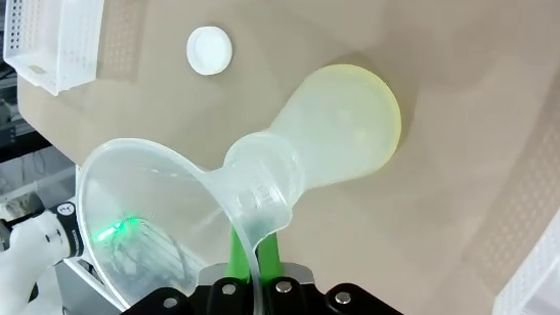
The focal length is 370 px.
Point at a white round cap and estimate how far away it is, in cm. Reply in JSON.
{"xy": [210, 43], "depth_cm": 38.9}
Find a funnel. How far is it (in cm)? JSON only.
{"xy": [158, 216], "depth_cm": 19.4}
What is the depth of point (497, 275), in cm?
28.5
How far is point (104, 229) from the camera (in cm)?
19.4
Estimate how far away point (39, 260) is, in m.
0.631
